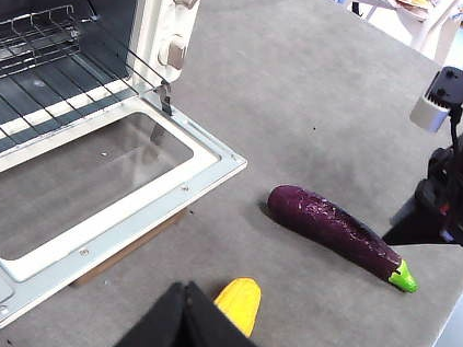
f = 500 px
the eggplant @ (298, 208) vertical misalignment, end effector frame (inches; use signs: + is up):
-4.6
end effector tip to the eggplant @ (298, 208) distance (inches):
15.9
